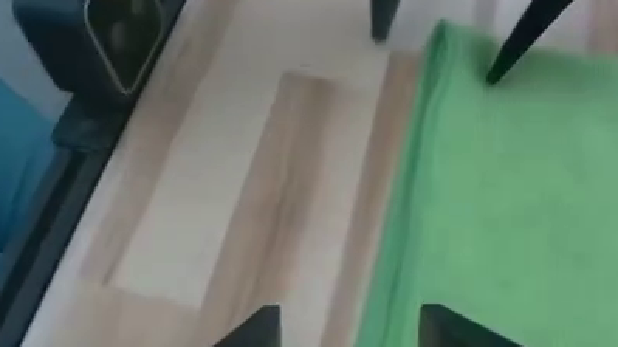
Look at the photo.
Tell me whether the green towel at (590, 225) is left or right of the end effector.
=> right
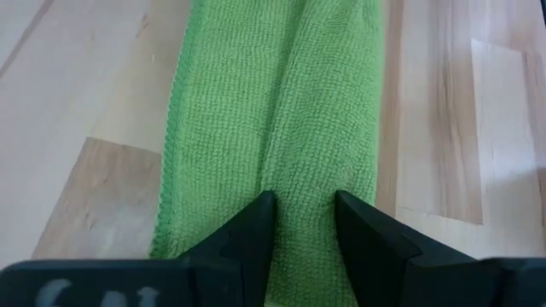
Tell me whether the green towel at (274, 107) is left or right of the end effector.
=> left
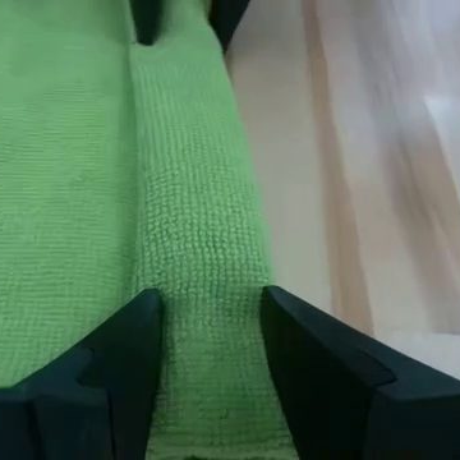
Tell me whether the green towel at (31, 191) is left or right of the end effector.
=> left
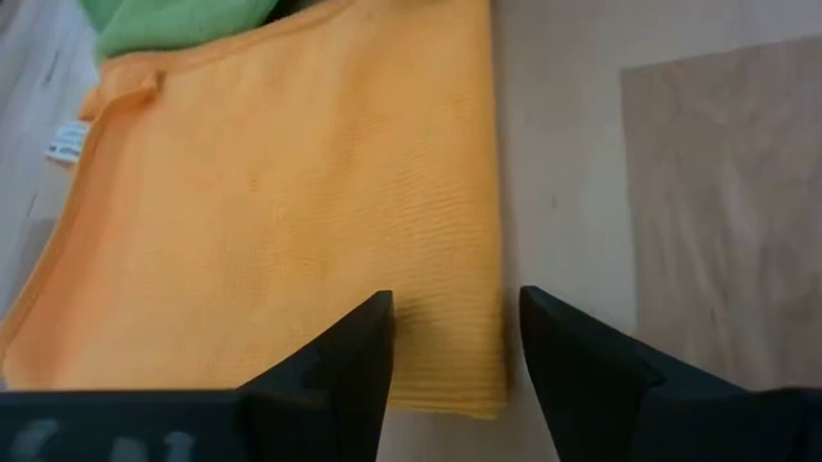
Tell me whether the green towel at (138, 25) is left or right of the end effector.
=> left
